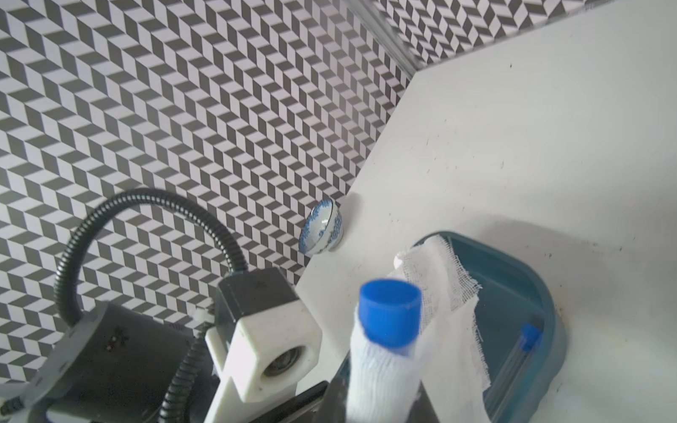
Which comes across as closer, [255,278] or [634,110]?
[255,278]

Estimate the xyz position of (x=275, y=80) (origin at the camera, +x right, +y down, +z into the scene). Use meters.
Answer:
(-0.124, -0.246, 0.598)

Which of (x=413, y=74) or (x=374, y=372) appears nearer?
(x=374, y=372)

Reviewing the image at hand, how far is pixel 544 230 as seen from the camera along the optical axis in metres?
0.266

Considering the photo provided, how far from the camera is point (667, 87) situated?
24.6 cm

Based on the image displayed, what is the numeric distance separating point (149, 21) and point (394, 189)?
48.6 cm

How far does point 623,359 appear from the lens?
18.1cm

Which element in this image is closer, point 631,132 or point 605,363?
point 605,363

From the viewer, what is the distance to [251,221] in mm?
633

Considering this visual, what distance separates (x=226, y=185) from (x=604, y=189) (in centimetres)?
58.9

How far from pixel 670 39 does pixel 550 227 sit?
209 mm

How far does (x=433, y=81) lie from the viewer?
590mm

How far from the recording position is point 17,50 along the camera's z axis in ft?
1.499

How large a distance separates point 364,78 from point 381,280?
656 mm

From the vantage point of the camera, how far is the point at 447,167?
0.424 metres

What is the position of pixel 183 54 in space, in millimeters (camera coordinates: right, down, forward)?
(-272, -256, 532)

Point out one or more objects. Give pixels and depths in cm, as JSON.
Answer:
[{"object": "white cloth", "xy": [379, 380], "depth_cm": 6.7}, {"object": "blue cap", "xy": [390, 312], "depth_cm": 6.9}]

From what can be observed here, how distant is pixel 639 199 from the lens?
0.721ft
